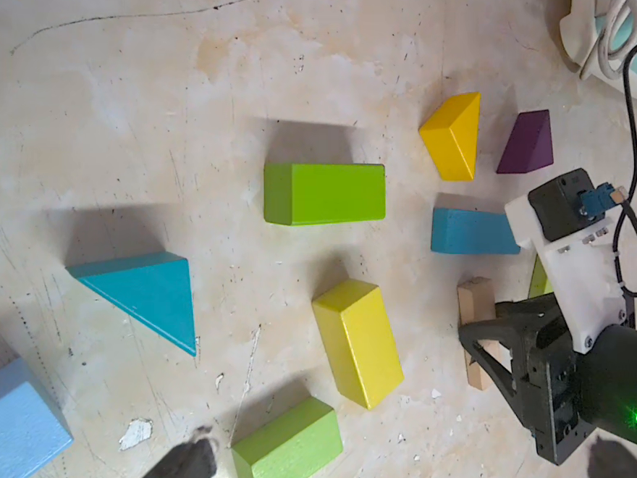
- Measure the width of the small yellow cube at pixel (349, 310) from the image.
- Somewhere near 0.038 m.
